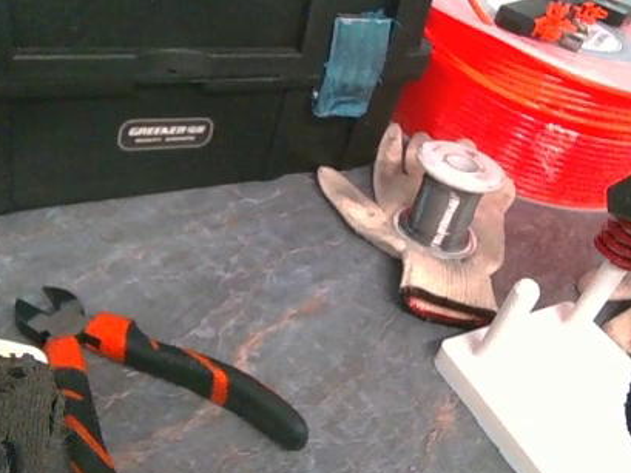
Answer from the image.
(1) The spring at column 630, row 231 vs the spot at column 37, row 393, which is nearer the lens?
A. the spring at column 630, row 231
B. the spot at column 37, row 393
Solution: B
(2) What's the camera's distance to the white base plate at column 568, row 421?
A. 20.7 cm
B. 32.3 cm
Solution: B
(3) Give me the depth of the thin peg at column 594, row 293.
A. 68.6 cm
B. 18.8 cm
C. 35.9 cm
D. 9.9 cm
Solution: C
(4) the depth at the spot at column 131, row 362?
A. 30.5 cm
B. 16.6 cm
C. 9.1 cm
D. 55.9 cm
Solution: A
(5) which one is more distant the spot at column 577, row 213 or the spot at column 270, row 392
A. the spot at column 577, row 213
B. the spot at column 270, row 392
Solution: A
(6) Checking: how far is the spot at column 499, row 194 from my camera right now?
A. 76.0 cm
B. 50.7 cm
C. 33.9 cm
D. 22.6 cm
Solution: B
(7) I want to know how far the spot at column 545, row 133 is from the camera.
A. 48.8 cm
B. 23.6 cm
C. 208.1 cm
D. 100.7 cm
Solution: A
